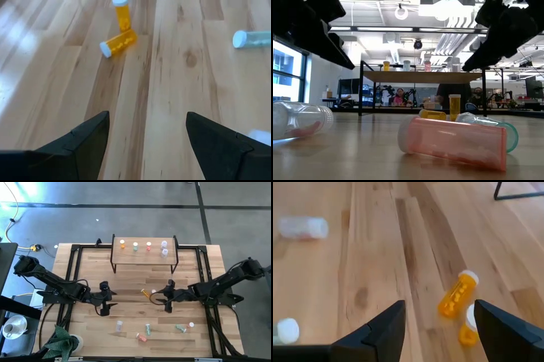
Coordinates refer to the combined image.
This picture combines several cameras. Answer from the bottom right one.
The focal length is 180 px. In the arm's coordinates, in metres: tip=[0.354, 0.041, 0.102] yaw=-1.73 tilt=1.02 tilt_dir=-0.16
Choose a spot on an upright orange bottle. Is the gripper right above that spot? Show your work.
Upright orange bottle: pixel (468, 336)
Going straight down, the gripper lands at: (436, 356)
Offset right in the picture ≈ 0.037 m
Offset up in the picture ≈ 0.020 m
Picture right, in the arm's axes = (cos(yaw), sin(yaw)) = (cos(-1.73), sin(-1.73)) = (-0.159, -0.987)
Picture up, in the arm's axes = (-sin(yaw), cos(yaw)) = (0.987, -0.159)
Move = offset right · picture right + offset up · picture up = 0.037 · (-0.159, -0.987) + 0.020 · (0.987, -0.159) = (0.014, -0.040) m
Target = tip + move = (0.354, 0.041) + (0.014, -0.040) = (0.368, 0.001) m
Distance to move = √(0.014² + (-0.040)²) = 0.042 m
Lined up (within 0.02 m)? 0.042 ≥ 0.02, so no
